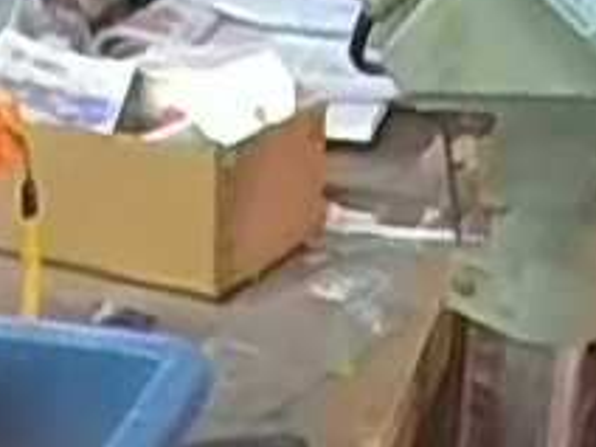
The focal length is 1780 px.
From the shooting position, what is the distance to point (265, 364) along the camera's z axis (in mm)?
720

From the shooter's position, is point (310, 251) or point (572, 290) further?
point (310, 251)

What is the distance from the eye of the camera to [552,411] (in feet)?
2.56

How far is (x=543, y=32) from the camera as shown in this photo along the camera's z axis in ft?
2.03

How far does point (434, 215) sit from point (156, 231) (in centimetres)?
17.3

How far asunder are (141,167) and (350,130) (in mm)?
326

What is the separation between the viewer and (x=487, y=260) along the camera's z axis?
76.7cm

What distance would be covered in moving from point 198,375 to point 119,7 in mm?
850

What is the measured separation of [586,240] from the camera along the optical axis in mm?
741

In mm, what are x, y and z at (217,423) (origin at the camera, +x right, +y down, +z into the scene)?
(-31, 76, 681)

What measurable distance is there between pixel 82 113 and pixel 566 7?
0.31m

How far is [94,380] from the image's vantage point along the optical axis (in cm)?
56.6

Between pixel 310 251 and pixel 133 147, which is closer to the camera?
pixel 133 147

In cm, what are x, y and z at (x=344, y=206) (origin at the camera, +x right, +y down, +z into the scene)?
(2.4, -0.9, 92.4)

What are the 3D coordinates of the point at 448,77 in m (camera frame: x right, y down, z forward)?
(0.056, -0.055, 0.677)

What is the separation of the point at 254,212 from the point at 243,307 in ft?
0.21

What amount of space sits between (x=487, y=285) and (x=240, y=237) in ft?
0.48

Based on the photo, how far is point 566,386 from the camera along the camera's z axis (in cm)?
78.6

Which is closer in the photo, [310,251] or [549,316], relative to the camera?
[549,316]

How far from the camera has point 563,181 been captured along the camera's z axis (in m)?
0.74

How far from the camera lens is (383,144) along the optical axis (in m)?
1.07
